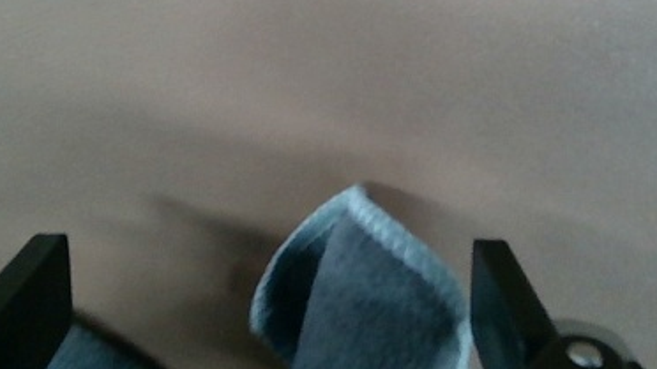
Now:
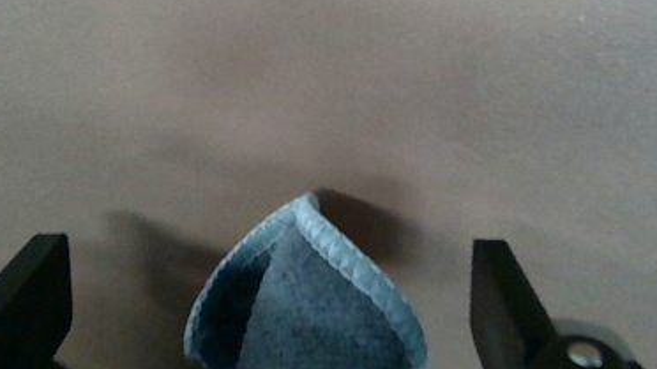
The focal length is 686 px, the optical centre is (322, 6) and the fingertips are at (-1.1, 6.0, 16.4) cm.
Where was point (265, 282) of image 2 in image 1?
[324, 263]
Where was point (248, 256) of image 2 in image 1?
[303, 242]
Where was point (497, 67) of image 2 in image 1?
[523, 70]
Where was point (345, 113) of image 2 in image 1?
[373, 105]
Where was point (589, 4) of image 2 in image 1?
[602, 10]
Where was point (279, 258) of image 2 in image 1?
[336, 243]
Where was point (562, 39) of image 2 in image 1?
[579, 42]
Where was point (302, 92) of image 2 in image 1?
[331, 85]
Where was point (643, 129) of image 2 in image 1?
[653, 121]
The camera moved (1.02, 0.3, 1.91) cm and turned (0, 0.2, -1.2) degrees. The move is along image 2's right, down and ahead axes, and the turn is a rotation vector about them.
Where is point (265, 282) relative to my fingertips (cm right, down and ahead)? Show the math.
In image 1: (324, 263)
Lens distortion: small
With the camera's turn undone = (324, 263) rotated by (0, -0.2, 1.2) degrees = (316, 263)
Parallax in x = 316 − 265 = 51 px
Pixels from centre = 316 − 322 = -6 px
Depth = (focal length × move right − pixels from centre × move ahead) ÷ parallax = (686 × 1.02 − (-6) × 1.91) ÷ 51 = (699.72 − (-11.46)) ÷ 51 = 711.18 ÷ 51 = 13.9 cm
Right of the camera = (x − centre x) × depth ÷ focal length = (265 − 322) × 13.9 ÷ 686 = -1.2 cm
Down from the camera = (y − centre y) × depth ÷ focal length = (282 − 6) × 13.9 ÷ 686 = 5.6 cm
Offset = (right, down, depth) − fingertips = (-1.2, 5.6, 13.9) − (-1.1, 6.0, 16.4) = (-0.1, -0.4, -2.5) cm
Between the fingers? yes
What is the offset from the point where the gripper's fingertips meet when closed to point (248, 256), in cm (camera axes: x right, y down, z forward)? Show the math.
In image 1: (303, 242)
Lens distortion: small
With the camera's turn undone = (303, 242) rotated by (0, -0.2, 1.2) degrees = (296, 242)
Parallax in x = 296 − 248 = 48 px
Pixels from centre = 296 − 322 = -26 px
Depth = (focal length × move right − pixels from centre × move ahead) ÷ parallax = (686 × 1.02 − (-26) × 1.91) ÷ 48 = (699.72 − (-49.66)) ÷ 48 = 749.38 ÷ 48 = 15.6 cm
Right of the camera = (x − centre x) × depth ÷ focal length = (248 − 322) × 15.6 ÷ 686 = -1.7 cm
Down from the camera = (y − centre y) × depth ÷ focal length = (256 − 6) × 15.6 ÷ 686 = 5.7 cm
Offset = (right, down, depth) − fingertips = (-1.7, 5.7, 15.6) − (-1.1, 6.0, 16.4) = (-0.6, -0.3, -0.8) cm
Between the fingers? yes
